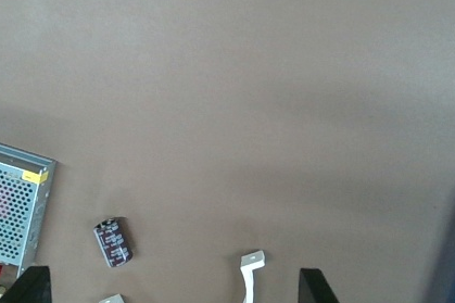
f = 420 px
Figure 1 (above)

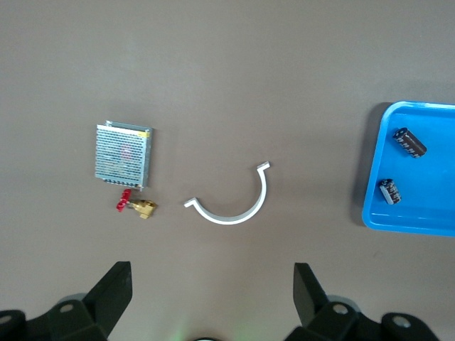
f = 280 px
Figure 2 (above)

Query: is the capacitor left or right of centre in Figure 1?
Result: left
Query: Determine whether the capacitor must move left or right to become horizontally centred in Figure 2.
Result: left
